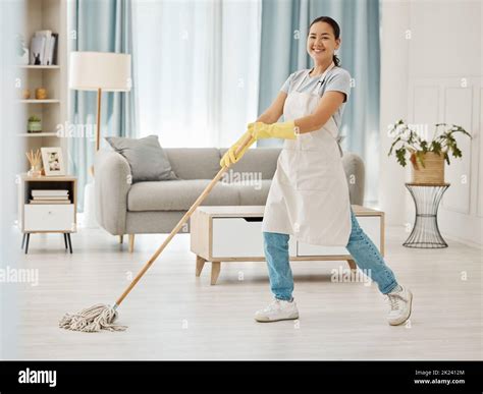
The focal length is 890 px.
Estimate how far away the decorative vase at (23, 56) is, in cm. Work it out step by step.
Edge pixels: (24, 47), (23, 65)
Real size ~ 13.9 cm
Apparent size = sqrt((24 - 23)**2 + (65 - 47)**2) = 18 px
Depth = focal length * real size / apparent size = 890 * 13.9 / 18 = 687.3 cm
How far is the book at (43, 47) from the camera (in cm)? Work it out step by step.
Edge pixels: (43, 30), (43, 65)
Real size ~ 27.7 cm
Apparent size = 65 - 30 = 35 px
Depth = focal length * real size / apparent size = 890 * 27.7 / 35 = 704.4 cm
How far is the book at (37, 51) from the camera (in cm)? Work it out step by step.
Edge pixels: (39, 34), (36, 65)
Real size ~ 24.3 cm
Apparent size = sqrt((39 - 36)**2 + (65 - 34)**2) = 31 px
Depth = focal length * real size / apparent size = 890 * 24.3 / 31 = 697.6 cm
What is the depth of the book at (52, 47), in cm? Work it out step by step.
Edge pixels: (52, 32), (49, 65)
Real size ~ 26.0 cm
Apparent size = sqrt((52 - 49)**2 + (65 - 32)**2) = 33 px
Depth = focal length * real size / apparent size = 890 * 26.0 / 33 = 701.2 cm
